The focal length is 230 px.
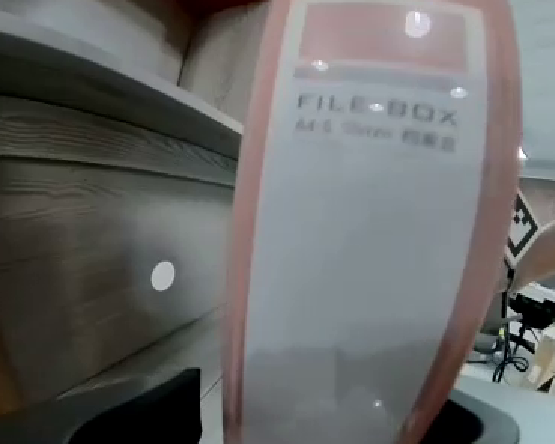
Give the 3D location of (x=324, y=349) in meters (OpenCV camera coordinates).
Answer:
(0.014, 0.040, 0.063)

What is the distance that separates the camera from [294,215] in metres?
0.07

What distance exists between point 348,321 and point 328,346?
11 millimetres

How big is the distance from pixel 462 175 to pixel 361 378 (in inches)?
2.70

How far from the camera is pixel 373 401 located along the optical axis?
58 mm

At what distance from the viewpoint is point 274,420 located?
6.9cm

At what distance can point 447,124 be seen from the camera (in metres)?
0.05

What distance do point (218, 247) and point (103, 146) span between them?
0.31 m

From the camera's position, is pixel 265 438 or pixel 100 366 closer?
pixel 265 438

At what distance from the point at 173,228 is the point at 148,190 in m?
0.08

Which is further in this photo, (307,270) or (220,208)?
(220,208)

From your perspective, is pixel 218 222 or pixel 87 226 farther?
pixel 218 222

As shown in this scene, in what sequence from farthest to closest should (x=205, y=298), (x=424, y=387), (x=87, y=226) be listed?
(x=205, y=298) > (x=87, y=226) > (x=424, y=387)

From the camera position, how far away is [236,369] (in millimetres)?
72

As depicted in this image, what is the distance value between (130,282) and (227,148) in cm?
25.4

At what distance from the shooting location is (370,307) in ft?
0.19

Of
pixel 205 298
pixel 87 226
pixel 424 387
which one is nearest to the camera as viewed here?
pixel 424 387

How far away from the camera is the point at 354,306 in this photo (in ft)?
0.20

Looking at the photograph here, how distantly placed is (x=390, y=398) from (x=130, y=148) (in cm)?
34.3

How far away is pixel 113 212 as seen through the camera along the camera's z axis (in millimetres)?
269

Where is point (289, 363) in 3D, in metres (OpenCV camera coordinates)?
(0.003, 0.047, 0.066)

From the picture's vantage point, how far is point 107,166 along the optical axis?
0.821ft

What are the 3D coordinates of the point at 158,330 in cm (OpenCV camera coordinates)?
(-21.6, 18.4, 35.2)
